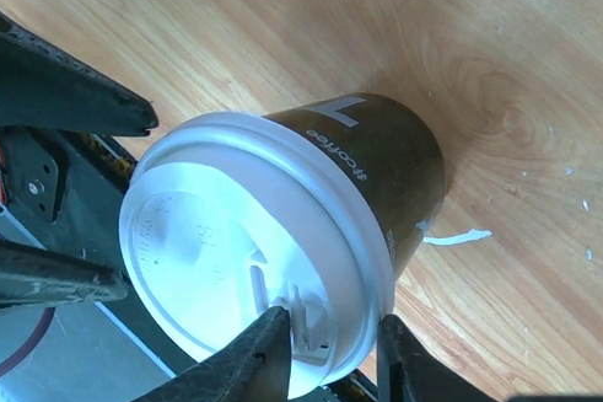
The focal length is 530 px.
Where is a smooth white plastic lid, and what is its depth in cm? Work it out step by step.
Location: (252, 234)
Edge pixels: (151, 149), (361, 359)
Size in the image = √((361 − 151)² + (359 − 149)²) = 297 px
True size ≈ 8.1 cm
Depth = focal length × true size ÷ size in the image = 530 × 8.1 ÷ 297 = 14.5 cm
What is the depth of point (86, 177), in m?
0.350
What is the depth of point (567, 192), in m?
0.198
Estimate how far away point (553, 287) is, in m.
0.219
